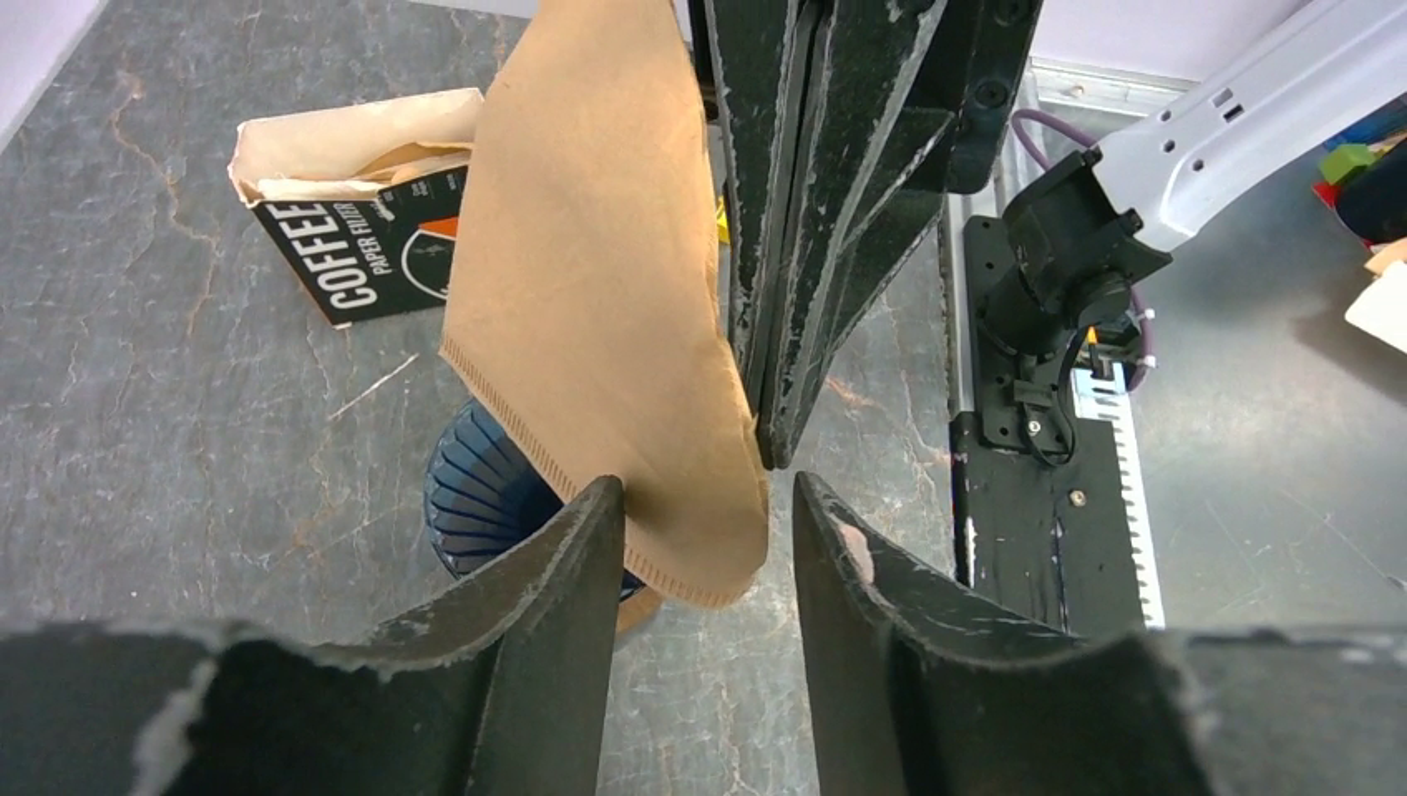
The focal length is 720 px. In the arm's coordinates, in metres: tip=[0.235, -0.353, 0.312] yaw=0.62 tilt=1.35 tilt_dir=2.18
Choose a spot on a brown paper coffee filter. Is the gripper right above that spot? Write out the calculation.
Brown paper coffee filter: at (588, 352)
Spot straight below the gripper: (705, 489)
Gap right in the image ≈ -0.026 m
Gap up in the image ≈ 0.024 m
Image right, in the arm's axes = (cos(yaw), sin(yaw)) = (cos(0.62), sin(0.62)) = (0.814, 0.581)
Image up, in the arm's axes = (-sin(yaw), cos(yaw)) = (-0.581, 0.814)
Move = gap right * image right + gap up * image up = -0.026 * (0.814, 0.581) + 0.024 * (-0.581, 0.814) = (-0.035, 0.004) m
Goal = tip + move = (0.235, -0.353) + (-0.035, 0.004) = (0.200, -0.349) m
Length of the move = sqrt((-0.035)^2 + 0.004^2) = 0.035 m
Lined up (within 0.02 m)? 0.035 >= 0.02, so no
